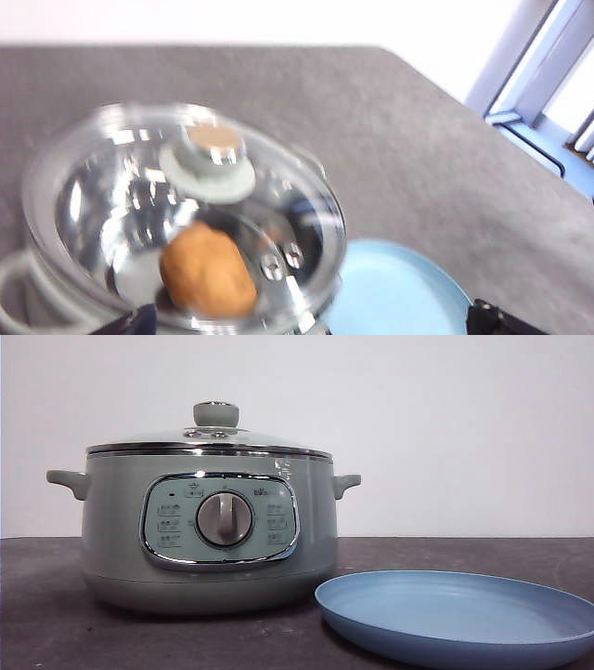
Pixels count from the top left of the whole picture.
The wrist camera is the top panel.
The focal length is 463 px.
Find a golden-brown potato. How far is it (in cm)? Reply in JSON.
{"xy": [208, 270], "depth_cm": 36.0}
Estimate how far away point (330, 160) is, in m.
0.726
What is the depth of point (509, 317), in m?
0.120
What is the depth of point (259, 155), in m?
0.452
